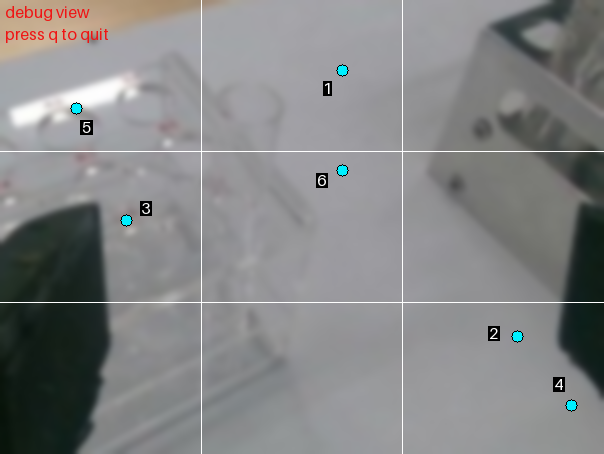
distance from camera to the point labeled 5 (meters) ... 0.194
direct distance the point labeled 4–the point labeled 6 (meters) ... 0.127
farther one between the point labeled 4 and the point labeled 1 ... point labeled 1
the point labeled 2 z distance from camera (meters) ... 0.250
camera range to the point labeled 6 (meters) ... 0.293
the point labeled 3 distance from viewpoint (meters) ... 0.170
